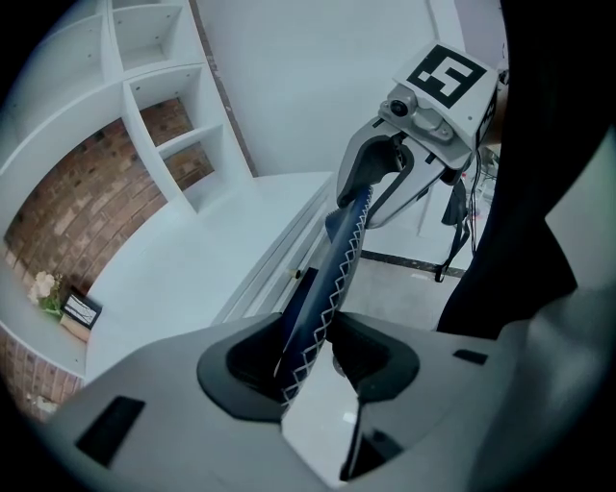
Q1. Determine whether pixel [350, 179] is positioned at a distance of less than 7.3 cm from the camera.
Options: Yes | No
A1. No

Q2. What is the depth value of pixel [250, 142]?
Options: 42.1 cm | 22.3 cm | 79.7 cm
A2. 79.7 cm

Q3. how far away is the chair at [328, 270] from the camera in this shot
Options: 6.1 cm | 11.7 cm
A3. 11.7 cm

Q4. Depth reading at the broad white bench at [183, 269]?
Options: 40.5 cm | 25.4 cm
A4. 25.4 cm

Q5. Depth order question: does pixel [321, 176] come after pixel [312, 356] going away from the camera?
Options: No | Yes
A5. Yes

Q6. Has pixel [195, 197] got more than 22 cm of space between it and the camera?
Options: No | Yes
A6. Yes

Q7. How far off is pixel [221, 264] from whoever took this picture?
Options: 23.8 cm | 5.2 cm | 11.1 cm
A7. 23.8 cm

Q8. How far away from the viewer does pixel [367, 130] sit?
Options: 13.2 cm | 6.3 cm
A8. 13.2 cm

